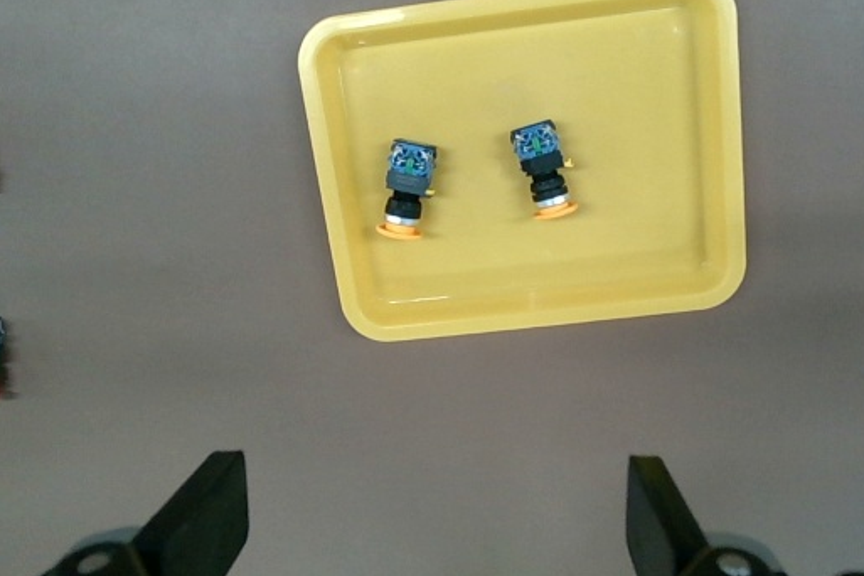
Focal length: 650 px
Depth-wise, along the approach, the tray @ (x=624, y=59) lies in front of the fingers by 37.3 cm.
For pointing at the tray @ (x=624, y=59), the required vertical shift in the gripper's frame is up.
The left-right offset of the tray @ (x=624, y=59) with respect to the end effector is 12.3 cm right.
